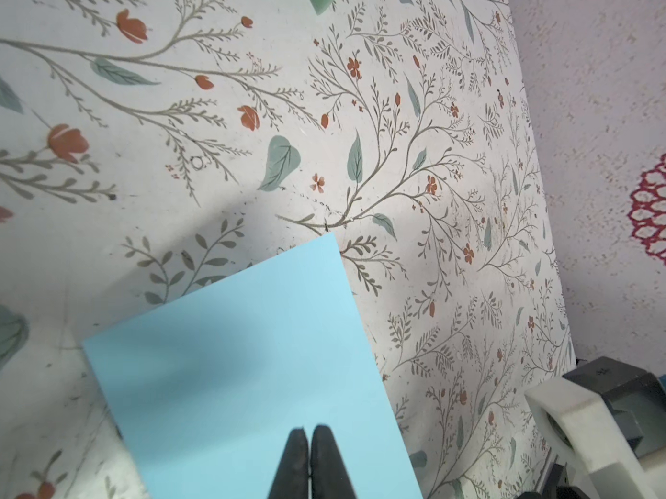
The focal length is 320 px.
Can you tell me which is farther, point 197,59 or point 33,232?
point 197,59

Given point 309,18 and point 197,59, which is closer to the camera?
point 197,59

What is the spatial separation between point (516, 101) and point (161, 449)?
0.509 m

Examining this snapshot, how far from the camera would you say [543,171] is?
0.527 metres

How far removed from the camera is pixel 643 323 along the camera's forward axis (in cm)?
49.4

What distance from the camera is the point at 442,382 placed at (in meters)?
0.253

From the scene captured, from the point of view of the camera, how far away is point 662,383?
0.493 ft

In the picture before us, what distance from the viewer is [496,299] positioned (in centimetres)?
33.8

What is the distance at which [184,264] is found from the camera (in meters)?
0.130

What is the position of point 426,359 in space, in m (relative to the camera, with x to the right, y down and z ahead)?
(0.068, 0.077, 0.242)

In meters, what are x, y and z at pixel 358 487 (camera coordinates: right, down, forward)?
(0.009, 0.082, 0.116)

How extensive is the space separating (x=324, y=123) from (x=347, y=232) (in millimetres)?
63

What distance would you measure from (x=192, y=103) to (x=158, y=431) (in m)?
0.125

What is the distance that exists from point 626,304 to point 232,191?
1.969 ft

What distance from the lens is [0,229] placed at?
0.304ft

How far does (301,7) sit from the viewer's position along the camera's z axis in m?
0.193
